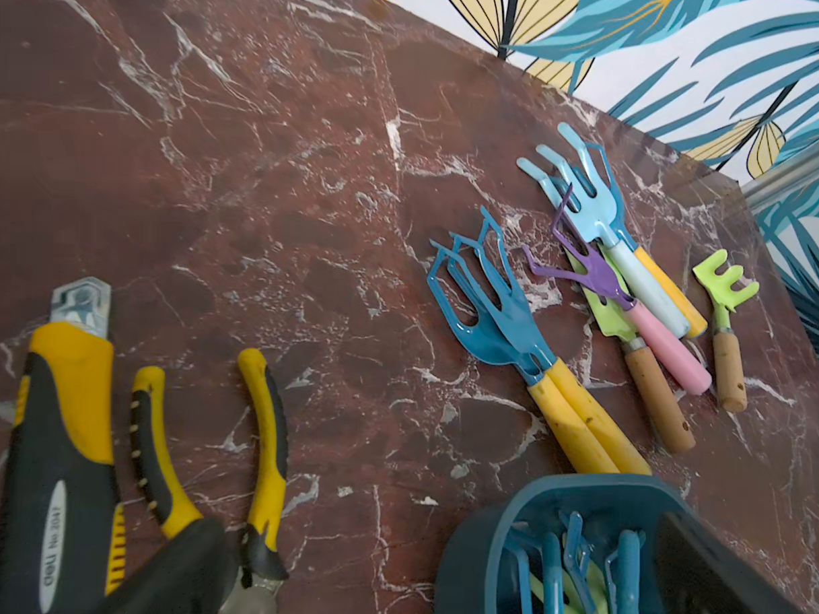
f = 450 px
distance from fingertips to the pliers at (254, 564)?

13.5 centimeters

